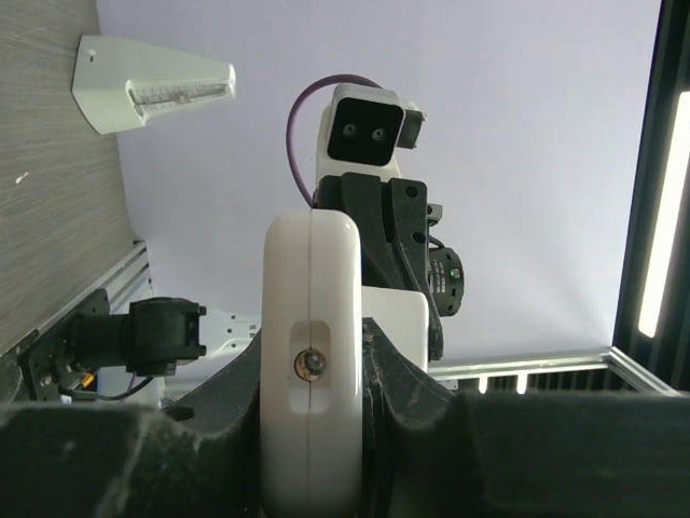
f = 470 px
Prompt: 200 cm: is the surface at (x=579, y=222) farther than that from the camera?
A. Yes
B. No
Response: B

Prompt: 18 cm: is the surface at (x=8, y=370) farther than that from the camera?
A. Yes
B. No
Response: A

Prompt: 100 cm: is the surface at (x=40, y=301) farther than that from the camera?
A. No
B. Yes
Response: A

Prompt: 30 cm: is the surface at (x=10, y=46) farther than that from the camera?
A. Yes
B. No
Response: A

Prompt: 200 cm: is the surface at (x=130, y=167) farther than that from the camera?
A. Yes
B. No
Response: B

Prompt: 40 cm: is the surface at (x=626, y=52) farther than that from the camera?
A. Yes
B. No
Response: A

